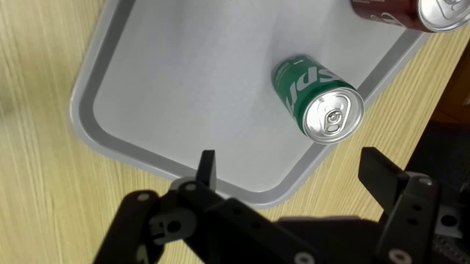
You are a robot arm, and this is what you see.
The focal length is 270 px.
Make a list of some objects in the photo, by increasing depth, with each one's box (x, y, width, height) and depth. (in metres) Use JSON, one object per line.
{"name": "green soda can", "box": [272, 55, 93, 89], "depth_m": 0.222}
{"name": "gray tray", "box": [70, 0, 358, 208], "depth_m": 0.302}

